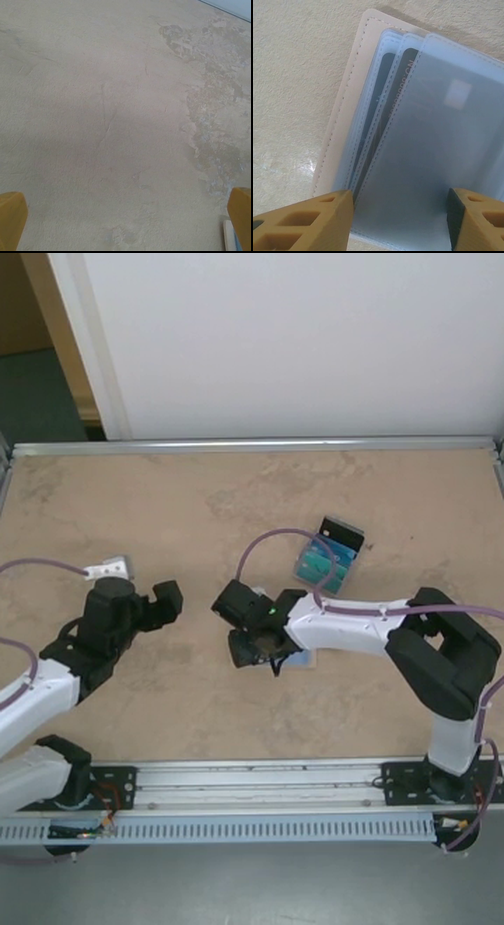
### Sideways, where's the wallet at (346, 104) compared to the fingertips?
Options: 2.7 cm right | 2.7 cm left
2.7 cm left

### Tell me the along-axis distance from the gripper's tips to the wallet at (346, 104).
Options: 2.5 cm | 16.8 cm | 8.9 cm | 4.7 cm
2.5 cm

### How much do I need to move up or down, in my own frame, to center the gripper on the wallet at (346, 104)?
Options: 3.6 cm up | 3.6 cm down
3.6 cm up

